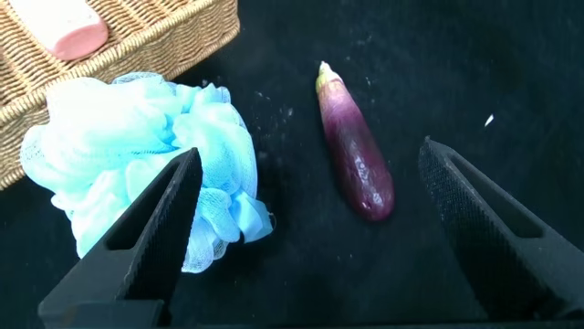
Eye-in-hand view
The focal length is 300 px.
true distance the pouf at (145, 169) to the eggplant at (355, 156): 16.7 centimeters.
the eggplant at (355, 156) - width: 4.0 centimeters.
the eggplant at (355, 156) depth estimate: 25.5 centimeters.
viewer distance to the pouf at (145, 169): 15.5 centimeters.
